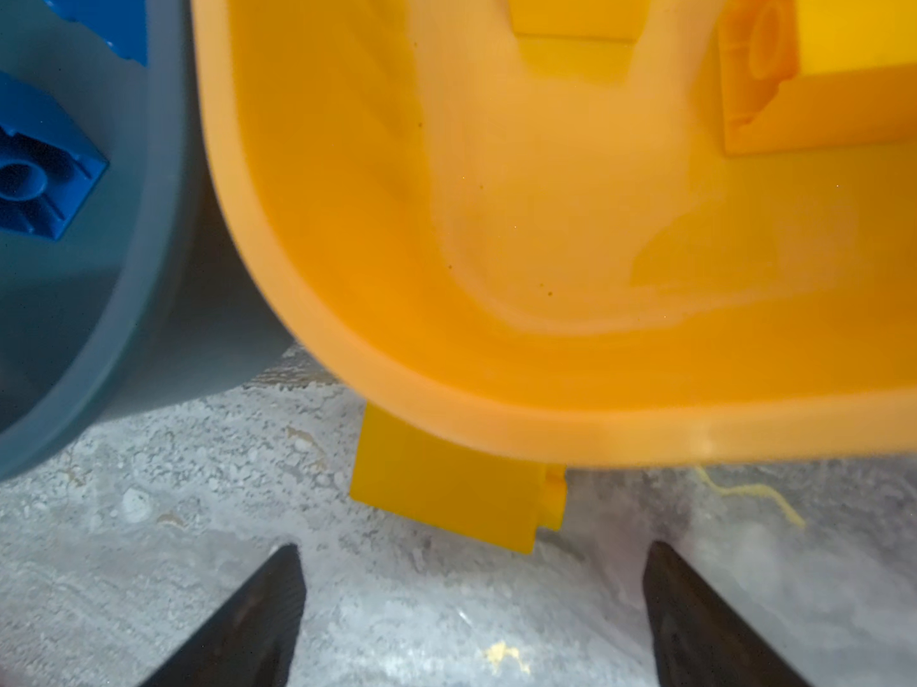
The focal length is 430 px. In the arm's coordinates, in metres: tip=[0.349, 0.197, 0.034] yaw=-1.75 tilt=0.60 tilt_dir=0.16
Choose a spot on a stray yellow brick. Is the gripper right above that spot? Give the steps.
Stray yellow brick: pixel (443, 486)
Going straight down, the gripper lands at: (482, 533)
Error right in the picture ~ -0.002 m
Error up in the picture ~ 0.019 m
Picture right, in the arm's axes = (cos(yaw), sin(yaw)) = (cos(-1.75), sin(-1.75)) = (-0.178, -0.984)
Picture up, in the arm's axes = (-sin(yaw), cos(yaw)) = (0.984, -0.178)
Move = error right * picture right + error up * picture up = -0.002 * (-0.178, -0.984) + 0.019 * (0.984, -0.178) = (0.019, -0.001) m
Target = tip + move = (0.349, 0.197) + (0.019, -0.001) = (0.368, 0.196) m
Length of the move = sqrt(0.019**2 + (-0.001)**2) = 0.019 m
Lined up (within 0.02 m)? 0.019 < 0.02, so yes
